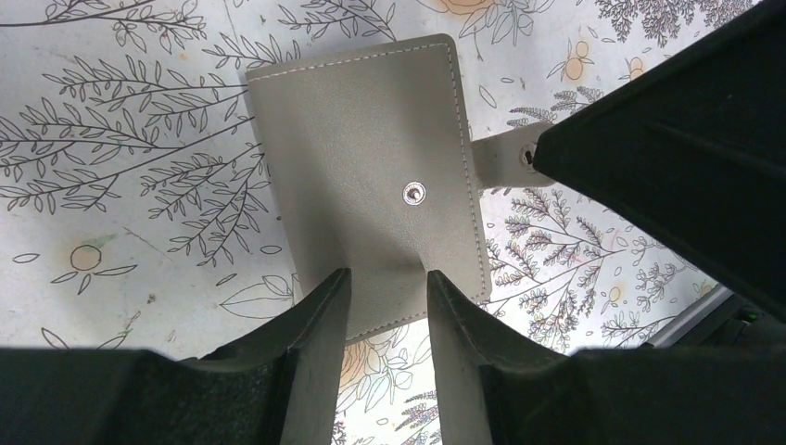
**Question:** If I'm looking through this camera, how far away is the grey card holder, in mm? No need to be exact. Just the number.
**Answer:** 139

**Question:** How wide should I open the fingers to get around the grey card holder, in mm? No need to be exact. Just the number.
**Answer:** 74

